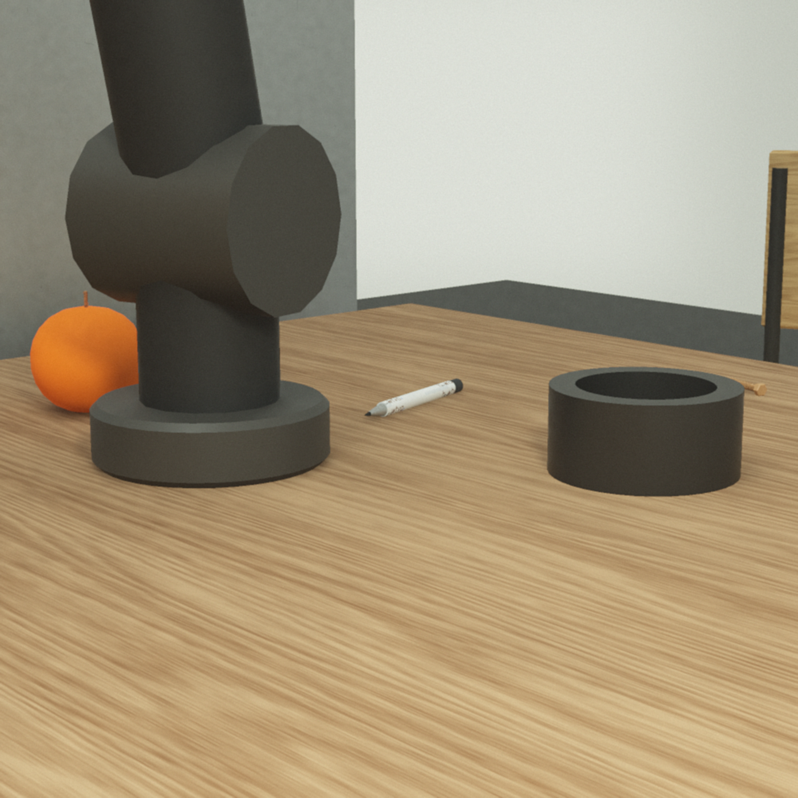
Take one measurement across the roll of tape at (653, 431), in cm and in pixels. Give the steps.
Actual size ≈ 10.2 cm
Opposite edges: (547, 428), (742, 435)
Size in pixels = √((742 − 547)² + (435 − 428)²) = 195 px
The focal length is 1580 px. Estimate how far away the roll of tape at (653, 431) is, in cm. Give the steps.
Distance from the camera = focal length × actual size ÷ size in pixels = 1580 × 10.2 ÷ 195 = 82.6 cm
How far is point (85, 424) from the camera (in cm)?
97.8
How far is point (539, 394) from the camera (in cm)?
106.3
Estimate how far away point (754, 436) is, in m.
0.943
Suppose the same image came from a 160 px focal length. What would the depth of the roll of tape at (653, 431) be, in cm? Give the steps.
Distance from the camera = focal length × actual size ÷ size in pixels = 160 × 10.2 ÷ 195 = 8.4 cm
